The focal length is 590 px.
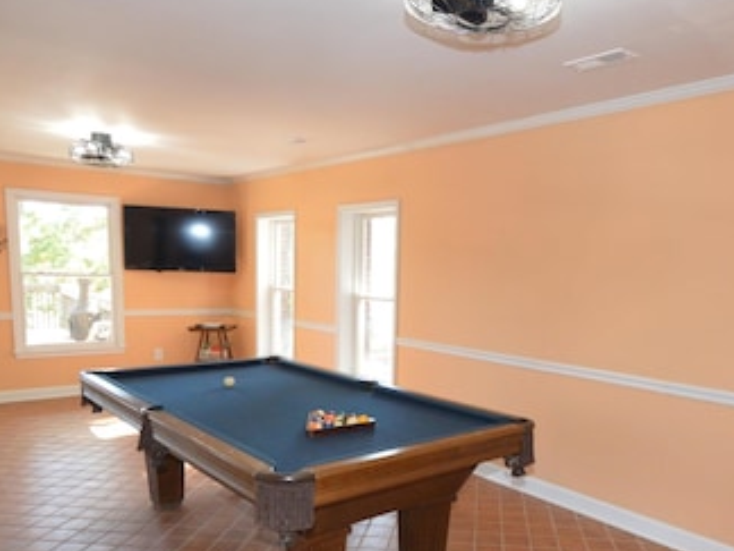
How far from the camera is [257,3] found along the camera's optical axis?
8.10 ft

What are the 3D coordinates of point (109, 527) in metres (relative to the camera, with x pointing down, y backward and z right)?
(1.43, -3.43, -1.41)

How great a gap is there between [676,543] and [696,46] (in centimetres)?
249

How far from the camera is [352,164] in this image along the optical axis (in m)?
5.57

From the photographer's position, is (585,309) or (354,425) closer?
(354,425)

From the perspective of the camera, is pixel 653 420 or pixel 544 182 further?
pixel 544 182

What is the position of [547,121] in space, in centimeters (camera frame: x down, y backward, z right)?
(-96, -373, 116)

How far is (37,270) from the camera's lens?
6717 mm

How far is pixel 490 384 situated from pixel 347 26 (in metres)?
2.56

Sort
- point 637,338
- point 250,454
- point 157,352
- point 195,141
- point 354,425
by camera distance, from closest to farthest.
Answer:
point 250,454, point 354,425, point 637,338, point 195,141, point 157,352

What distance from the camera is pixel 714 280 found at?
9.30 feet

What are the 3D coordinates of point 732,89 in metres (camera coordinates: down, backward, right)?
(-0.92, -2.81, 1.82)

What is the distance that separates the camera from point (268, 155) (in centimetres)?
584

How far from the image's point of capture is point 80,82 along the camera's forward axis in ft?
12.3

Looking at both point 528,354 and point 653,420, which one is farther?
point 528,354

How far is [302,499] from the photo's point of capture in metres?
1.90

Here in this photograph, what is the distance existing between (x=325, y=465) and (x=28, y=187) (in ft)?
19.1

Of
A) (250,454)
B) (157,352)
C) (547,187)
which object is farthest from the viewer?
(157,352)

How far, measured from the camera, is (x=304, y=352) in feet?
20.6

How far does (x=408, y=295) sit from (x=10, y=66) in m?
2.85

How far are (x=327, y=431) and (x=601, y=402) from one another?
5.84 ft

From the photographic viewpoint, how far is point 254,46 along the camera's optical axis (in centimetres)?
295

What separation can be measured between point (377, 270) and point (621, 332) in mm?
2750
